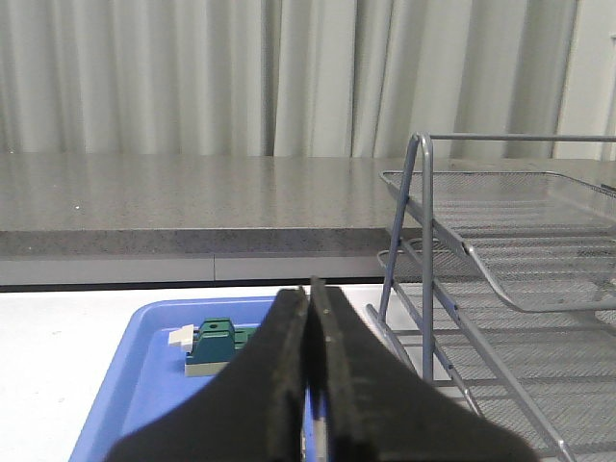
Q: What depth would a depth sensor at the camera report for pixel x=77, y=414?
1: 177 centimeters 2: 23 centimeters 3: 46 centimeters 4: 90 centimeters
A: 3
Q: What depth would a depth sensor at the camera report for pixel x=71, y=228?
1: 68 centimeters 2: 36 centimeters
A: 1
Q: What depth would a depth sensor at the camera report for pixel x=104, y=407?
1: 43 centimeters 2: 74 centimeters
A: 1
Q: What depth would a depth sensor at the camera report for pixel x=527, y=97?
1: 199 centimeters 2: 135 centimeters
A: 2
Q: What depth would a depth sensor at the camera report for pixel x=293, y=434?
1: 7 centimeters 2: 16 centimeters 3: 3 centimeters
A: 1
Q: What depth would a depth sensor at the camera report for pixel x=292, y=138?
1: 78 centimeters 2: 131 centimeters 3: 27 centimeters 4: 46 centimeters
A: 2
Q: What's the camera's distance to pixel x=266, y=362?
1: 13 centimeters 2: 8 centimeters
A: 2
